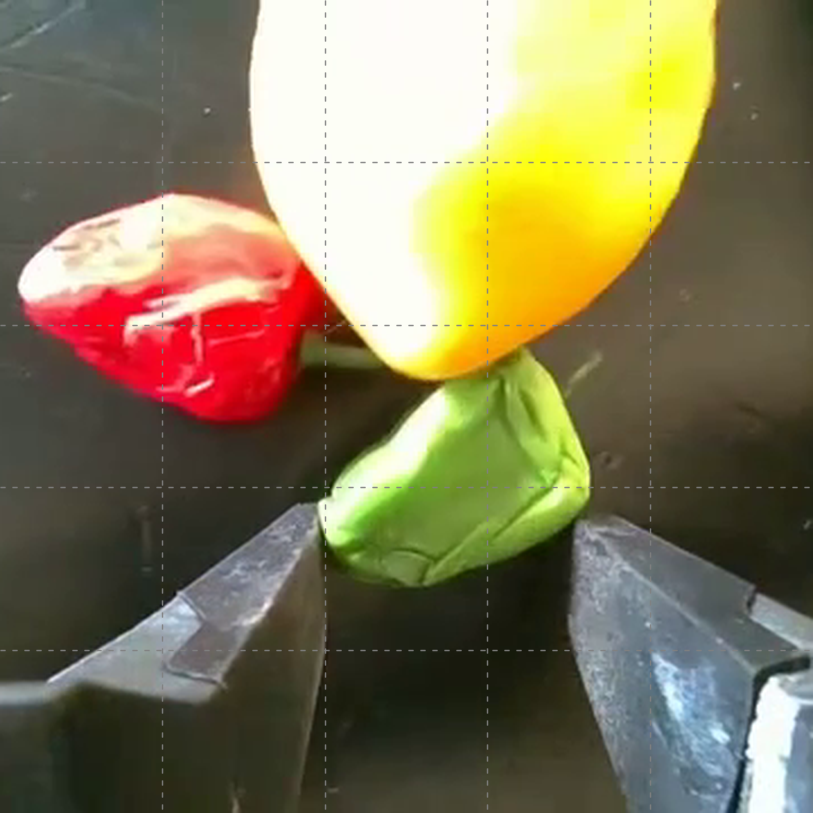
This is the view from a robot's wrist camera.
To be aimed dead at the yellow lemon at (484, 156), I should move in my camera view up.
